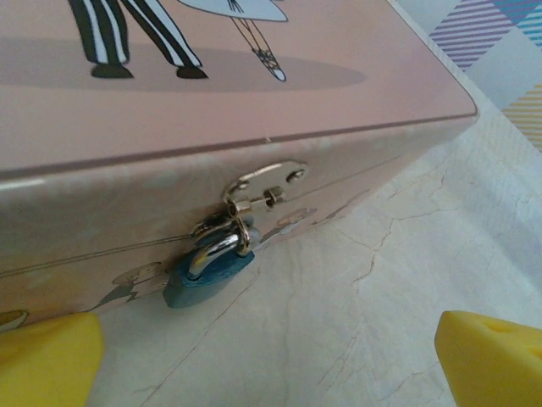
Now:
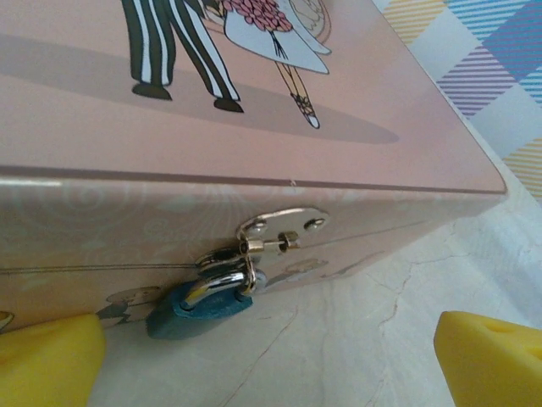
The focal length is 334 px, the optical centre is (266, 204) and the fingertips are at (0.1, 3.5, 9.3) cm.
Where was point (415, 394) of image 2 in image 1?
[391, 349]
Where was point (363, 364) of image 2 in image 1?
[334, 322]
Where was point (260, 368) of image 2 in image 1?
[216, 330]
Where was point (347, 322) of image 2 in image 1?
[316, 281]
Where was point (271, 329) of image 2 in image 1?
[229, 291]
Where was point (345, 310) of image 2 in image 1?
[315, 269]
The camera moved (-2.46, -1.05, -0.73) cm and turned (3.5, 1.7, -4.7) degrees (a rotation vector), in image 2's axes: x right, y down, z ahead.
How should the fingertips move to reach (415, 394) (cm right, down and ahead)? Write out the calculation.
In image 1: (391, 349)
Lens distortion: small
With the camera's turn undone = (391, 349) rotated by (-3.5, -1.7, 4.7) degrees = (370, 382)
Disparity in x = 370 - 415 = -45 px
Pixels from centre = 370 - 266 = 104 px
Depth = (focal length * move right - pixels from centre * move ahead) / disparity = (334 * (-2.46) - 104 * (-0.73)) / (-45) = (-821.64 - (-75.92)) / (-45) = -745.72 / (-45) = 16.6 cm
Right of the camera ≈ 7.5 cm
Down from the camera ≈ 9.6 cm
Offset = (right, down, depth) - fingertips = (7.5, 9.6, 16.6) - (0.1, 3.5, 9.3) = (7.4, 6.1, 7.3) cm
Would the fingertips close on that exact spot? no
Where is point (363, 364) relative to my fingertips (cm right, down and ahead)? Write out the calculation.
In image 1: (334, 322)
Lens distortion: small
With the camera's turn undone = (334, 322) rotated by (-3.5, -1.7, 4.7) degrees = (314, 350)
Disparity in x = 314 - 363 = -49 px
Pixels from centre = 314 - 266 = 48 px
Depth = (focal length * move right - pixels from centre * move ahead) / disparity = (334 * (-2.46) - 48 * (-0.73)) / (-49) = (-821.64 - (-35.04)) / (-49) = -786.6 / (-49) = 16.1 cm
Right of the camera ≈ 4.8 cm
Down from the camera ≈ 7.8 cm
Offset = (right, down, depth) - fingertips = (4.8, 7.8, 16.1) - (0.1, 3.5, 9.3) = (4.7, 4.3, 6.8) cm
Would the fingertips close on that exact spot? no
